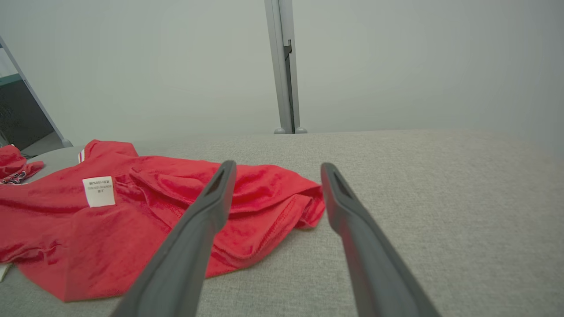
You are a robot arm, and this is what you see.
Q: In this photo, does the point at (143, 121) lie less than 33cm from the point the shot was taken from? Answer yes or no.
A: No.
Q: Work out which of the point at (195, 47) and the point at (157, 108) is closer to the camera.
A: point at (195, 47)
Q: Please determine how far apart the point at (195, 47) and the point at (143, 121) are. Use cm. Round it. Leave out the unit.
A: 36
Q: Determine whether the point at (305, 63) or the point at (93, 303) is closer to the camera.
A: point at (93, 303)
Q: Find which of the point at (58, 23) and the point at (352, 163) lies farther from the camera.
A: point at (58, 23)
Q: dist the point at (157, 108) to the point at (58, 23), in cm? Round it. Leave out the unit.
A: 39
